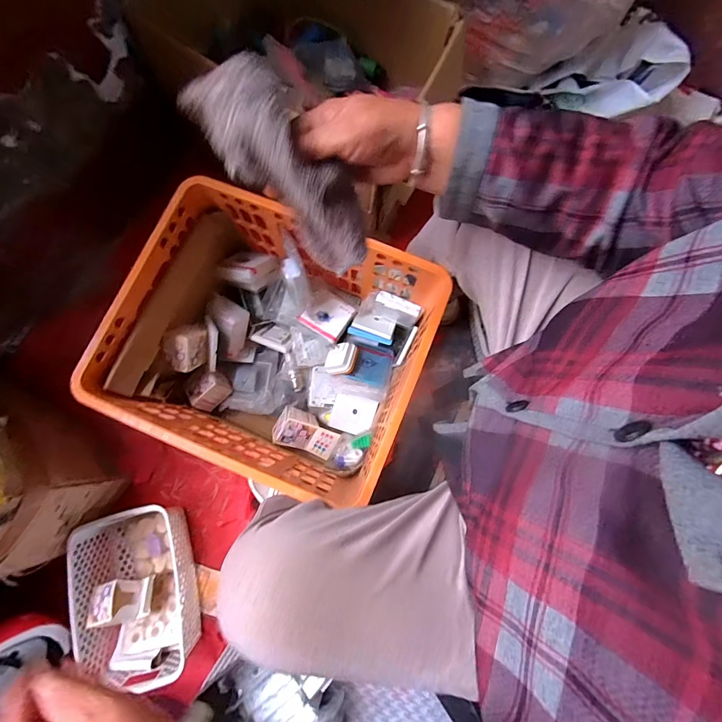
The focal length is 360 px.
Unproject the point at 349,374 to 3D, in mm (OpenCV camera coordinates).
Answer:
(-23, 28, 740)

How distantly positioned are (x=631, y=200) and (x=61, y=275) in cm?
103.2

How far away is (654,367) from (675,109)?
3.741 ft

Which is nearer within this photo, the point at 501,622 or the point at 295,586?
the point at 501,622

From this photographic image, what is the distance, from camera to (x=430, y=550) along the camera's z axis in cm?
36.0

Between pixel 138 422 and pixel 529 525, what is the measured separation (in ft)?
1.697

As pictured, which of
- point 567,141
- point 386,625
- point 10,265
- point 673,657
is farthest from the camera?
point 10,265

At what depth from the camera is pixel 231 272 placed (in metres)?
0.710

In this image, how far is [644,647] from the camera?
0.517 feet

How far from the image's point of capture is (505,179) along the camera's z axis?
29.0cm

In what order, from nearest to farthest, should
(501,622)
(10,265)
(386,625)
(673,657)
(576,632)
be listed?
(673,657) < (576,632) < (501,622) < (386,625) < (10,265)

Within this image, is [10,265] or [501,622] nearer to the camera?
[501,622]

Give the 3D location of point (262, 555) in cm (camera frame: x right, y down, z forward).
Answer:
(-8.8, 17.4, 32.0)

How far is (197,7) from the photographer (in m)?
0.760

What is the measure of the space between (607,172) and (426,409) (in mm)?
587

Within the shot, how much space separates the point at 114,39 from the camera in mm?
664

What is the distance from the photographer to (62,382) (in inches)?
32.75

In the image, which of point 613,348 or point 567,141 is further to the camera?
point 567,141

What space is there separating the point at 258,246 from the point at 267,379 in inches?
10.92

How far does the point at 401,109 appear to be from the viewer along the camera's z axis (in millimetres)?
276

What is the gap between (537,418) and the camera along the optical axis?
244mm

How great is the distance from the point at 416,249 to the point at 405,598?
53.1cm

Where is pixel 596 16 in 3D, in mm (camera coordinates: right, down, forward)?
(420, -614, 638)
